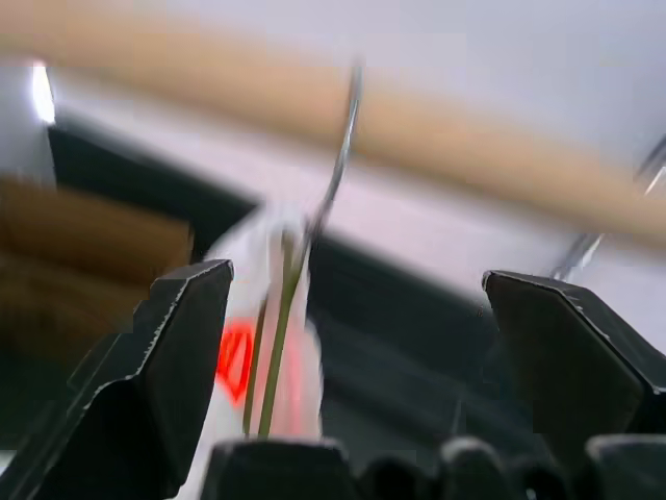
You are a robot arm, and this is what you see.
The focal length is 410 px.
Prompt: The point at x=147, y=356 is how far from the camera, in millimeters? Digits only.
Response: 61

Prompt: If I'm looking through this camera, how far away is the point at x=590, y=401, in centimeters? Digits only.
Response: 6.7

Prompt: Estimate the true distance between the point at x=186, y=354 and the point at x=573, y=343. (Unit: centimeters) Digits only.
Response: 6.8

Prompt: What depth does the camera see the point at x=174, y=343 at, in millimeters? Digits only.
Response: 68

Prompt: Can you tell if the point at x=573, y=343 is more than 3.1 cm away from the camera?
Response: Yes

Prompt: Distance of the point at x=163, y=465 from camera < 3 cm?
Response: No

